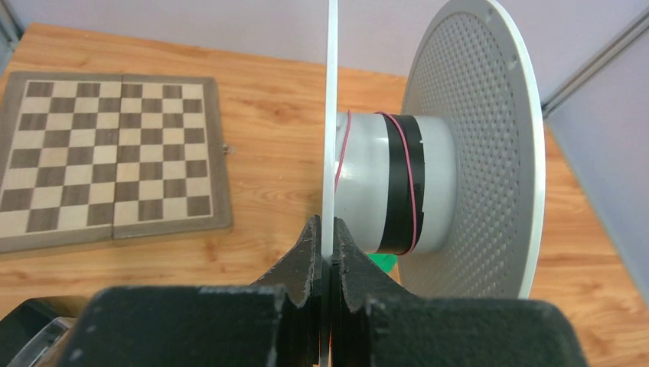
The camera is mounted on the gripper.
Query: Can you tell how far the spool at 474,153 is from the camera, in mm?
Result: 137
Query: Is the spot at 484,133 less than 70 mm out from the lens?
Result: no
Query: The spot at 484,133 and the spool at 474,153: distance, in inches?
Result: 0.4
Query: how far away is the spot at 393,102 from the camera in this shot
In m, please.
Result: 0.718
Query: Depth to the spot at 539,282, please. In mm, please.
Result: 578
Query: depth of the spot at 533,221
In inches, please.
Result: 3.9
